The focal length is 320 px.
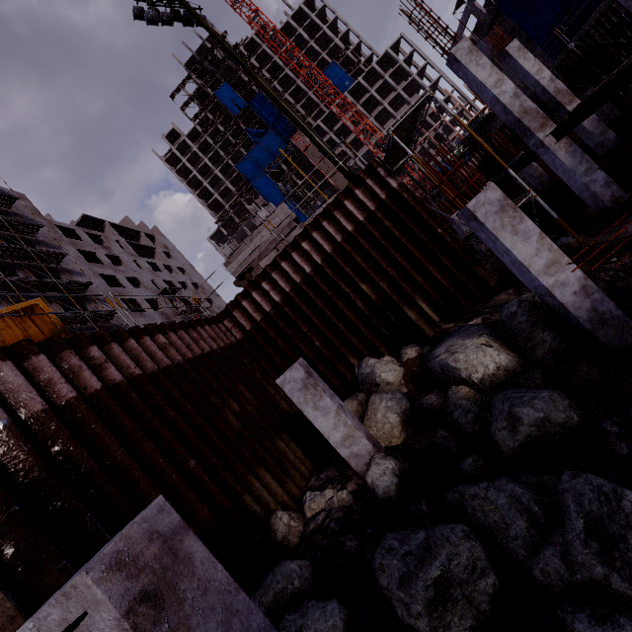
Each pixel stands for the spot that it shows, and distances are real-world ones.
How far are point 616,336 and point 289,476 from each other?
294 inches

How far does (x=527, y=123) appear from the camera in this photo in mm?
10094

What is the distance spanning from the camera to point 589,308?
18.5 feet

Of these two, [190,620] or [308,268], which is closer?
[190,620]

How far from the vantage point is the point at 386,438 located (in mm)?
6930

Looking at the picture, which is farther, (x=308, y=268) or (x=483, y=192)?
(x=308, y=268)

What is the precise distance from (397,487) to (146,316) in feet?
130

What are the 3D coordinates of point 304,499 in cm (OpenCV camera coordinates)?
(-24, 392, 675)

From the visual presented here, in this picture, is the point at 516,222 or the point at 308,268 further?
the point at 308,268

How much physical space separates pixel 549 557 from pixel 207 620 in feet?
11.6

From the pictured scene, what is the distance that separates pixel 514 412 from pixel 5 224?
41.6 metres

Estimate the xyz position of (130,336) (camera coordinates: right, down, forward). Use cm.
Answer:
(-427, 47, 729)

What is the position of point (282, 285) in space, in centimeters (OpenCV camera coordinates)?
(-117, -106, 1116)

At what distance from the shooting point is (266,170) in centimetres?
6956

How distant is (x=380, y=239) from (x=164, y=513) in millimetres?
9905

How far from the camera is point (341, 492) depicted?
600 centimetres

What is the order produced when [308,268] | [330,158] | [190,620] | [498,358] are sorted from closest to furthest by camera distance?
[190,620] < [498,358] < [308,268] < [330,158]

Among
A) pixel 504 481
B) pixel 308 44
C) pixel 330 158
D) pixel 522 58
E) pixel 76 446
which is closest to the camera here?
pixel 504 481

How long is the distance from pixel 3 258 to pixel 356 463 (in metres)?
35.7

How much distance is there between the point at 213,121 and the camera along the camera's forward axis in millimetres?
75812

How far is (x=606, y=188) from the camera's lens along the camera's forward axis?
9.88m

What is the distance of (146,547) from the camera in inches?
70.7

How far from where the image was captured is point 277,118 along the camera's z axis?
238 ft
